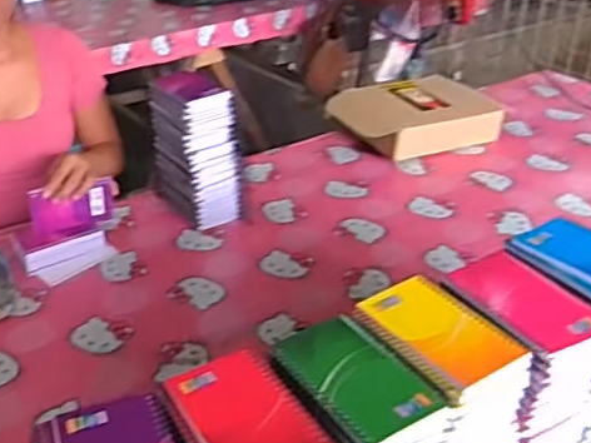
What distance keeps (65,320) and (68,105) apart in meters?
0.472

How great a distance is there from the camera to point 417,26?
2.336 m

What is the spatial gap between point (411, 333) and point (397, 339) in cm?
1.7

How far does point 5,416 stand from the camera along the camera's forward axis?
2.951 ft

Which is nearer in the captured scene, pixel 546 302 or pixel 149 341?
pixel 546 302

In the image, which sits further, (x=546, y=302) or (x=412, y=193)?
(x=412, y=193)

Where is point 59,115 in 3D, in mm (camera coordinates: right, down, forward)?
(-457, -204, 1330)

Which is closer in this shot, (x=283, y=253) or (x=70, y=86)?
(x=283, y=253)

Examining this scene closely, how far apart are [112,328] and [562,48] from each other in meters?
1.576

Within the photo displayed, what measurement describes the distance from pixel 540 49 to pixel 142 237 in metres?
1.389

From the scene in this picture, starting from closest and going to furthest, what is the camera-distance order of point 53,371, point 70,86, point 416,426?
point 416,426 → point 53,371 → point 70,86

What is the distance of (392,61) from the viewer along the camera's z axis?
248.4 centimetres

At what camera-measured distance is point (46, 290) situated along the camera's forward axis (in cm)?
111.9

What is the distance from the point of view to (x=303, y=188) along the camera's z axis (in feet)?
4.666

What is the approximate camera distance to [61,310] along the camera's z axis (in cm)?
108.3

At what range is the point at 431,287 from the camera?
0.744 m

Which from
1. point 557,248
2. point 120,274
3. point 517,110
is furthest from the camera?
point 517,110

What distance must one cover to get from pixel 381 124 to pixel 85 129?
627mm

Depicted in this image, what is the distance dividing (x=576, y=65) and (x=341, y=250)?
118.6cm

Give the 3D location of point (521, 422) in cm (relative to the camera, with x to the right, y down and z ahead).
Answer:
(20.4, 18.3, 72.3)

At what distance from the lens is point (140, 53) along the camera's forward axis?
2420 mm

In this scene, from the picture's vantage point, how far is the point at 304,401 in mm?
597

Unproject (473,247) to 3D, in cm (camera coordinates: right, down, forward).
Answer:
(28.9, 3.8, 125.5)
